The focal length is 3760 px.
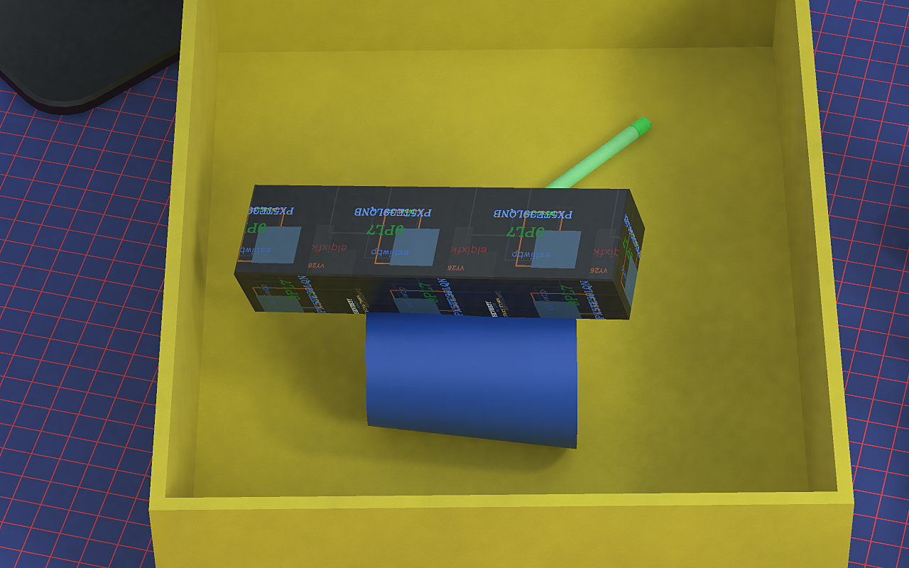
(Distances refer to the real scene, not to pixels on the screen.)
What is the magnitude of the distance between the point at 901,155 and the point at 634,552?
0.361m

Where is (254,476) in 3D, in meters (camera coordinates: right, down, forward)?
(-0.094, 0.090, 1.764)

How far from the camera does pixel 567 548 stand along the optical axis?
1622 millimetres

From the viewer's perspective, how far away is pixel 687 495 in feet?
5.260

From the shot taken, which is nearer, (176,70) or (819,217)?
(819,217)

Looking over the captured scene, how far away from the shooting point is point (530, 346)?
5.642 feet

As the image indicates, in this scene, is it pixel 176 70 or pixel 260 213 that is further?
pixel 176 70

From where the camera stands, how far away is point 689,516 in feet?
5.267

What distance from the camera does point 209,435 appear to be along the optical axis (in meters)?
1.780

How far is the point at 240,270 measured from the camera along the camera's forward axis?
173.6cm

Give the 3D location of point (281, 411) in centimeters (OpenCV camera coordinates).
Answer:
(-8.2, 6.1, 179.0)

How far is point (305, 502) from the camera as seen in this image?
160.4 centimetres

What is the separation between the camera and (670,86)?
1.930m

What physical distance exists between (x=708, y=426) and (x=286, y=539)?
0.255 m

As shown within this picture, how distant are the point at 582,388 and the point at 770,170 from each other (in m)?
0.172

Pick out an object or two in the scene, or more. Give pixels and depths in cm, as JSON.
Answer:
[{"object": "box", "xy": [442, 250], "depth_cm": 171.3}]

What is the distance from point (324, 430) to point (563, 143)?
0.722 ft
